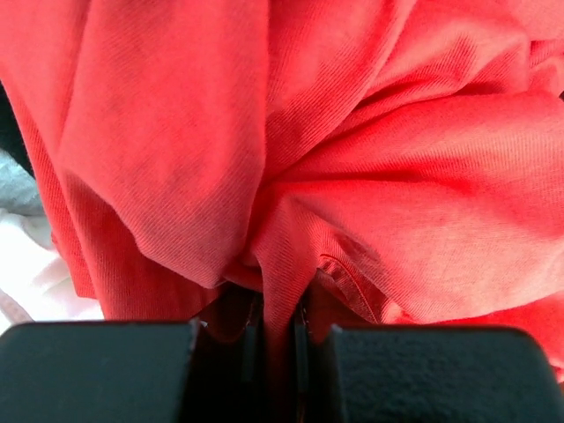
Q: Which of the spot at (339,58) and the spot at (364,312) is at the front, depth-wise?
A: spot at (339,58)
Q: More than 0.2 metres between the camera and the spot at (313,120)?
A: no
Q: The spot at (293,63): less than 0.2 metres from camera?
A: yes
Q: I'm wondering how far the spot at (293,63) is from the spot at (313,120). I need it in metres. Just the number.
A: 0.015
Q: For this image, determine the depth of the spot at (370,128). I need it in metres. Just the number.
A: 0.096
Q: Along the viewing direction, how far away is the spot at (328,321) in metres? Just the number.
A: 0.074
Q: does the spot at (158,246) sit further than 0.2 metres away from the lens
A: no
